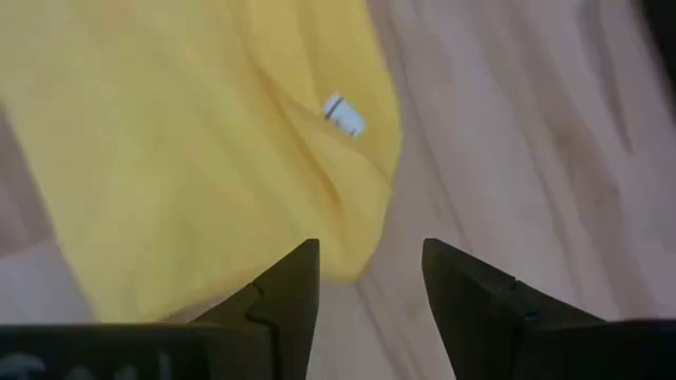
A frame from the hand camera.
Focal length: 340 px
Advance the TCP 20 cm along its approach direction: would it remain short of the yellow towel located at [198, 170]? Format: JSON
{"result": false}
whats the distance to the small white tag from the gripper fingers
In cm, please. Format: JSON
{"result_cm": 10.3}
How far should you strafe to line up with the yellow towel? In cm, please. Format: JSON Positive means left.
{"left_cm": 8.5}
